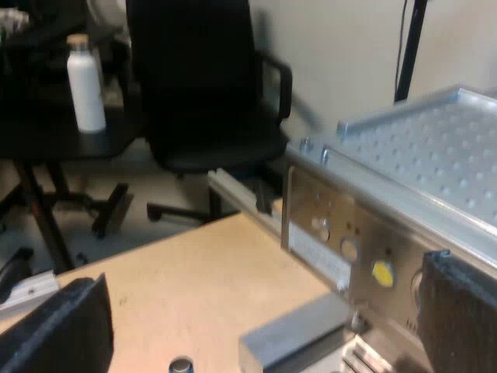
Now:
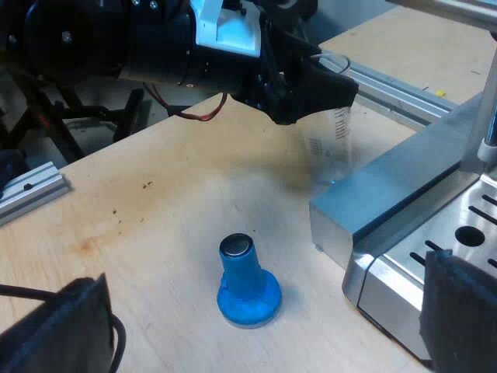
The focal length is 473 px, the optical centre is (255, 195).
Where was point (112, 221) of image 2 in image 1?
hidden
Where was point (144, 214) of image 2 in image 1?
[117, 325]
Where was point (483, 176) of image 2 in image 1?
[357, 336]
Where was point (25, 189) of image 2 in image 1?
[29, 293]
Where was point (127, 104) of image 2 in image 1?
[111, 195]
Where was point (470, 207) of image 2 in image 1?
[344, 360]
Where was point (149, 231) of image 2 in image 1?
[119, 341]
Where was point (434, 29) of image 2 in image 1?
hidden
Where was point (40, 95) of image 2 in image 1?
[37, 186]
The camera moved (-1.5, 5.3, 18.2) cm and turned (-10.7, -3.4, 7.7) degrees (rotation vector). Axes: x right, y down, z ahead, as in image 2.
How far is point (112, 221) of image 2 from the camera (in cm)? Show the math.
Match in image 1: hidden, so can't triangulate
Depth ≈ 47.7 cm
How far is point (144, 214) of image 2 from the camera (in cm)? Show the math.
Match in image 1: (117, 325)
Lens distortion: small
Without the rotation = (117, 325) rotated by (10.7, 3.4, -7.7) degrees = (163, 247)
Disparity in y = 247 - 214 = 33 px
Pixels from centre = 247 - 195 = 52 px
Depth = (focal length × move down - pixels from centre × move ahead) / disparity = (473 × 5.3 - 52 × 18.2) / 33 = (2506.9 - 946.4) / 33 = 1560.5 / 33 = 47.3 cm
